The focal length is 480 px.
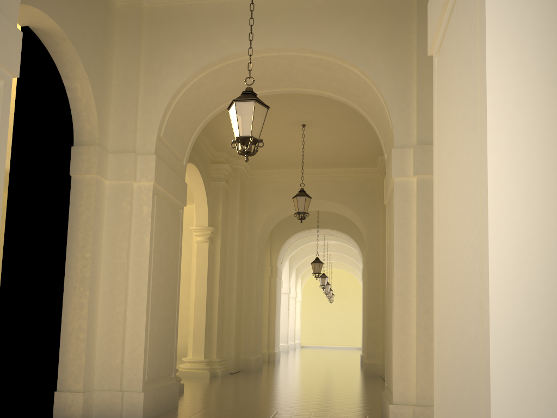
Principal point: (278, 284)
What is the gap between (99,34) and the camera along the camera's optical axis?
7.03 metres

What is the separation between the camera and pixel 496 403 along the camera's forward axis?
210cm

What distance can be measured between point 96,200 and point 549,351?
21.1 feet

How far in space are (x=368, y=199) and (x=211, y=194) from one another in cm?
501

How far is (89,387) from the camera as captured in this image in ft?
22.6

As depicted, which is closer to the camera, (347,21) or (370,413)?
(347,21)

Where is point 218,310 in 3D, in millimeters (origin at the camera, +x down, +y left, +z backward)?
(747, 1748, -13980)

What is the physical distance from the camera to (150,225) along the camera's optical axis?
7.22m

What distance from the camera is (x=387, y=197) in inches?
304

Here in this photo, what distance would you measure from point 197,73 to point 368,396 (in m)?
7.13

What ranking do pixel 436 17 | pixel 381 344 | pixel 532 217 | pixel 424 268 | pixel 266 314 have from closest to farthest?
1. pixel 532 217
2. pixel 436 17
3. pixel 424 268
4. pixel 381 344
5. pixel 266 314

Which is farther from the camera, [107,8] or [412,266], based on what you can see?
[107,8]

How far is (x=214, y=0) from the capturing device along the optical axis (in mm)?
7402

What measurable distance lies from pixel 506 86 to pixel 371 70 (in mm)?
5230

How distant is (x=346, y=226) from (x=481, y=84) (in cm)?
1770

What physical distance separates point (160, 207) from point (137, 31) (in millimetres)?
2751

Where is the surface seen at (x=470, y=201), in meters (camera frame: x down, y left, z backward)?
(-0.44, -1.01, -2.51)

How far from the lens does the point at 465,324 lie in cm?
256

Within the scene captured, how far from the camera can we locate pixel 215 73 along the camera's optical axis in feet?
25.1

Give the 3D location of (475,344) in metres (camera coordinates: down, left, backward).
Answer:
(0.29, -0.98, -2.37)

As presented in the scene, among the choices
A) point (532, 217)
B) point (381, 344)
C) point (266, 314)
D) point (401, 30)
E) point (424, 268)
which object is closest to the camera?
point (532, 217)

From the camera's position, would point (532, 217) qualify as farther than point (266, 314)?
No

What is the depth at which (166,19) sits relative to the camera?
24.6ft
